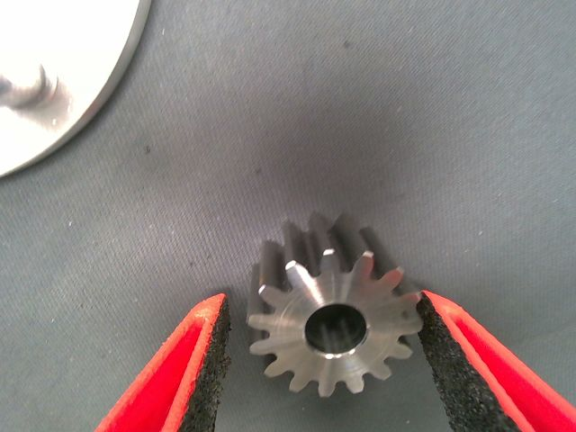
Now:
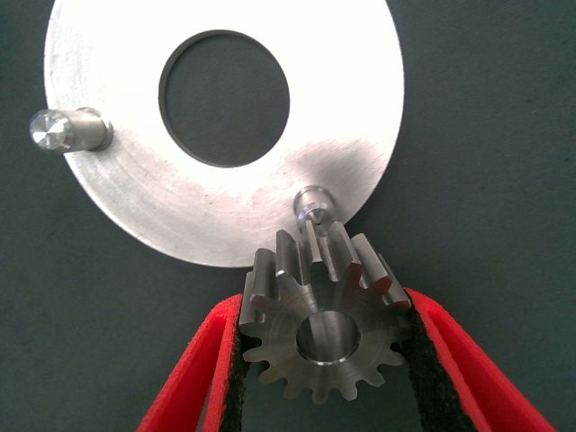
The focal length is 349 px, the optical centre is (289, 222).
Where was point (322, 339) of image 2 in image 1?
moved
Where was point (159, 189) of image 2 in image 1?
out of view
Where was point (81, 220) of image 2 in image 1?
out of view
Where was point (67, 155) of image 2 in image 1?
out of view
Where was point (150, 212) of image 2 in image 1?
out of view
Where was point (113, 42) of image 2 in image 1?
out of view
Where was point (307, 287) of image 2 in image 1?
moved
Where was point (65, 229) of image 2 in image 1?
out of view
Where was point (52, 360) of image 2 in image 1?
out of view
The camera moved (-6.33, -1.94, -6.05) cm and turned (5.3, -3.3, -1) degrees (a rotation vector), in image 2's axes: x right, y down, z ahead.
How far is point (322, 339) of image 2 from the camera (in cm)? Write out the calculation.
Same point in image 1: it moved, so can't triangulate
Depth by eye ≈ 8.7 cm
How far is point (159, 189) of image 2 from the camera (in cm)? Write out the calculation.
Same point in image 1: out of view, so can't triangulate
Depth by eye ≈ 13.9 cm
